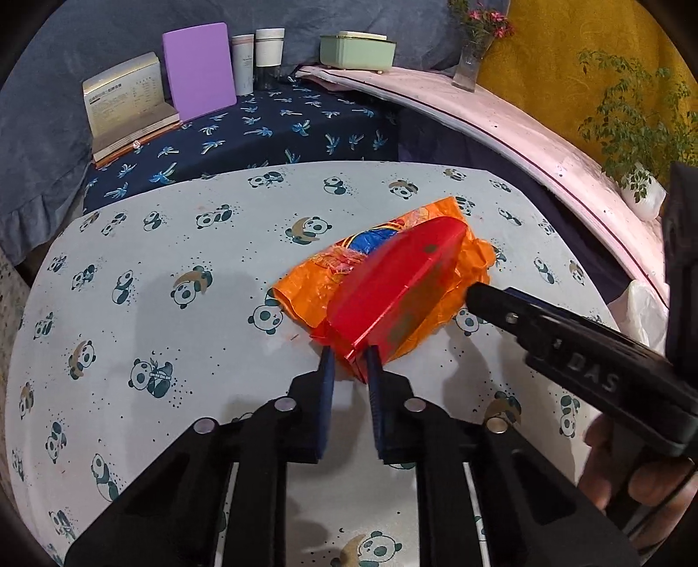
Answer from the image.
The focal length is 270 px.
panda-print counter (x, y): [175, 261]
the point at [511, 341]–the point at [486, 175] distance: 27.4 cm
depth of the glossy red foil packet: 12.3 cm
